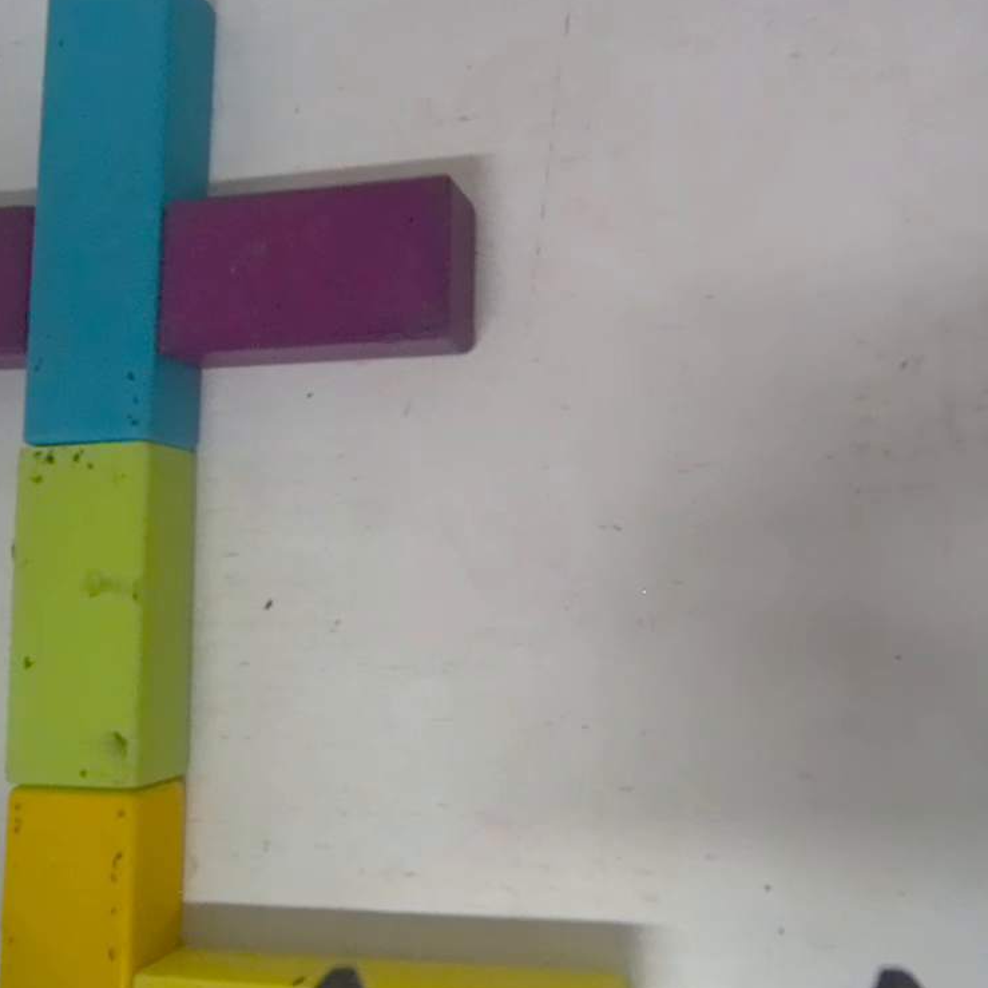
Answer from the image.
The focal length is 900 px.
Q1. Please work out how wide the purple bar at [338, 272] is. Use meters. Just the number.
A1. 0.030

Q2. Please tell me how long the purple bar at [338, 272] is. Use meters. Just the number.
A2. 0.062

Q3. Quick check: how far is the purple bar at [338, 272] from the teal block at [133, 27] in meters? Just the number.
A3. 0.069

Q4. For this image, determine the depth of the teal block at [133, 27]. Use meters. Just the number.
A4. 0.181

